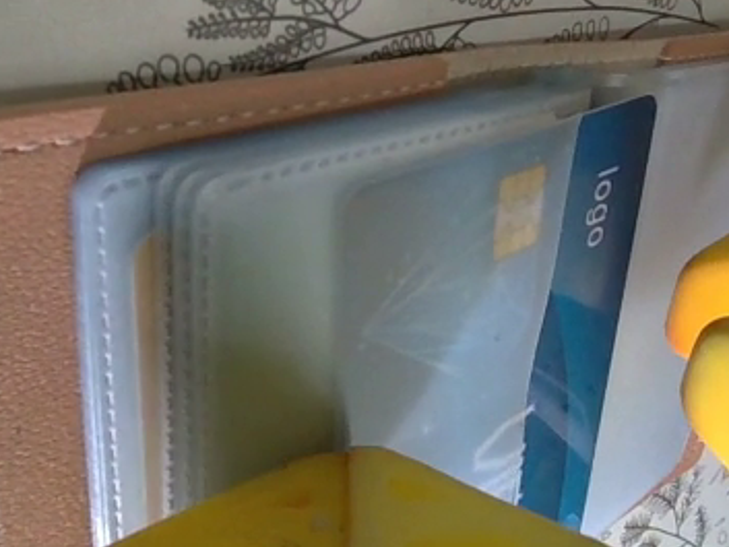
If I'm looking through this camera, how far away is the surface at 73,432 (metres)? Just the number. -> 0.080
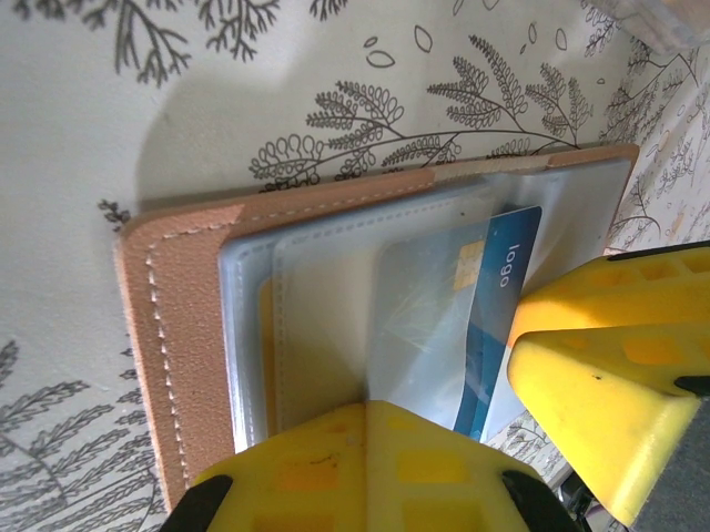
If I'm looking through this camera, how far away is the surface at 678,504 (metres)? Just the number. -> 0.084
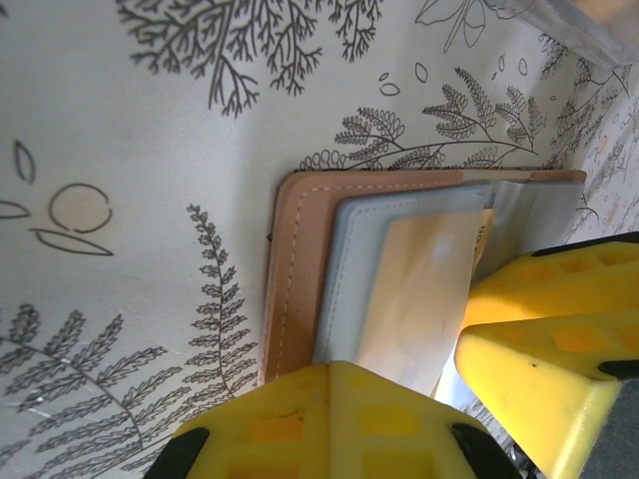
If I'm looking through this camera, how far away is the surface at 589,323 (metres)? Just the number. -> 0.097
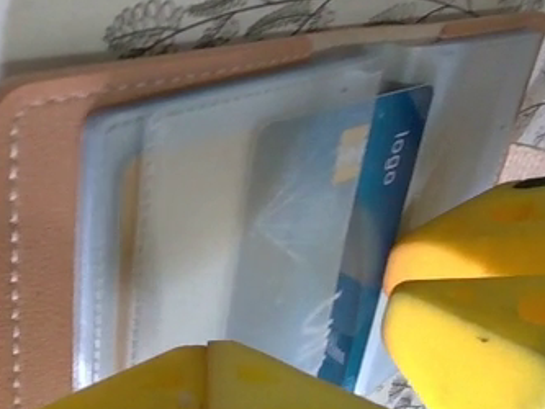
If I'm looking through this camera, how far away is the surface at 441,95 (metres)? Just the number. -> 0.146
